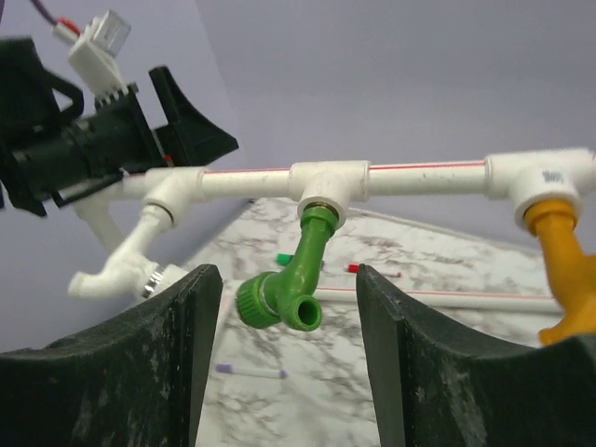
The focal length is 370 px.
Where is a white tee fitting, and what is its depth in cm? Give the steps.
Position in the image: (331, 183)
Opposite edges: (290, 195), (368, 193)
Size in pixels = sqrt((368 - 290)^2 + (195 - 193)^2) = 78 px
Real size ≈ 6.3 cm
Depth = focal length * real size / size in pixels = 370 * 6.3 / 78 = 29.9 cm
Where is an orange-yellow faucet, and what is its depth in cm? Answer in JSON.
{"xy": [551, 219], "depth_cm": 21.5}
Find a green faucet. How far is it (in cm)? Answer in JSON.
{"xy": [270, 298], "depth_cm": 23.6}
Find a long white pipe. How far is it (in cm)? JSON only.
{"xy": [452, 300], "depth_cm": 62.1}
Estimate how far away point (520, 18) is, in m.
0.500
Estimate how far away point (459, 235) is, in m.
0.768
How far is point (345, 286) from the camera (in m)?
0.714
